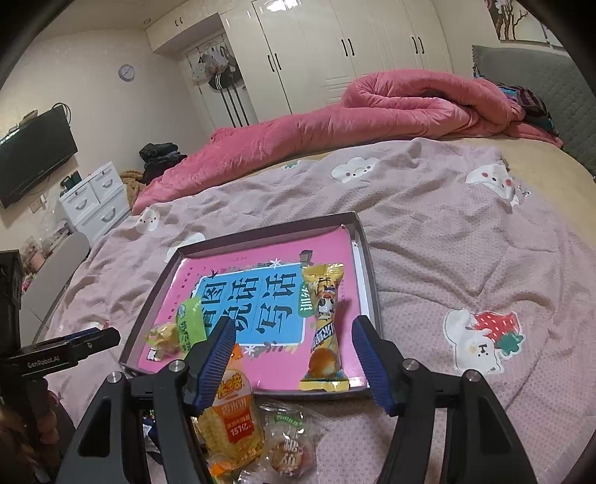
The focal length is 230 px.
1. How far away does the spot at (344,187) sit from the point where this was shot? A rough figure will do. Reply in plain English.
The spot at (344,187) has a depth from the camera of 14 in.
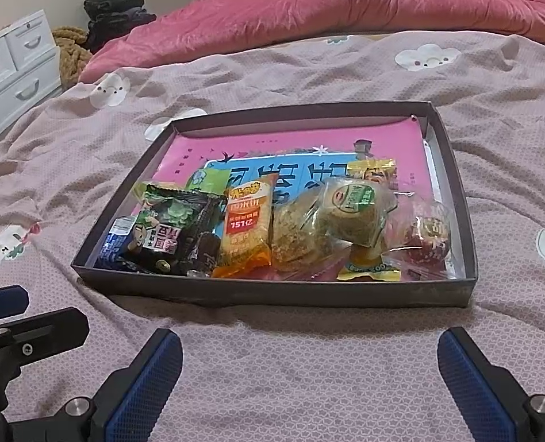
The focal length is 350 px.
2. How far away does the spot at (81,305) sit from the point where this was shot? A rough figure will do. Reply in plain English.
The spot at (81,305) has a depth from the camera of 10 in.
